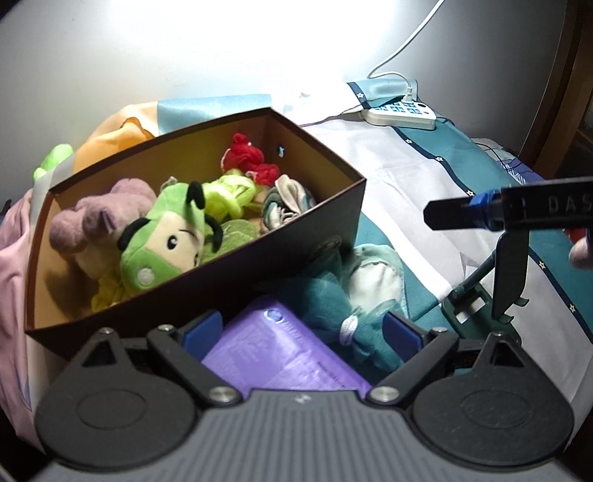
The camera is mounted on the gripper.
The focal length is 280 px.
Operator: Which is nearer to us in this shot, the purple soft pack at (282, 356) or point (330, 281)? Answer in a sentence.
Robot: Comparing how far the purple soft pack at (282, 356) and point (330, 281) are from the camera, the nearer is the purple soft pack at (282, 356).
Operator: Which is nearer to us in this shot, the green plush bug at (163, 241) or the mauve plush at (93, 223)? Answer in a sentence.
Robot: Comparing how far the green plush bug at (163, 241) and the mauve plush at (93, 223) are from the camera, the nearer is the mauve plush.
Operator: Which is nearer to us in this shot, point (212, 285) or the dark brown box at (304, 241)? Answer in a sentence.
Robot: Comparing how far point (212, 285) and the dark brown box at (304, 241) are from the camera, the nearer is point (212, 285).
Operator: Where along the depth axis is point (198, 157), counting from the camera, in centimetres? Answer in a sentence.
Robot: The range from the camera to point (198, 157) is 33.5 cm.
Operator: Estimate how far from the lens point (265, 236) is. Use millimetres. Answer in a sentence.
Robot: Seen from the camera, point (265, 236) lies at a depth of 189 mm.
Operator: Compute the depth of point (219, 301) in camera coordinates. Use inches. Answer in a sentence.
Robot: From where the picture was taken, point (219, 301) is about 8.1 in away.
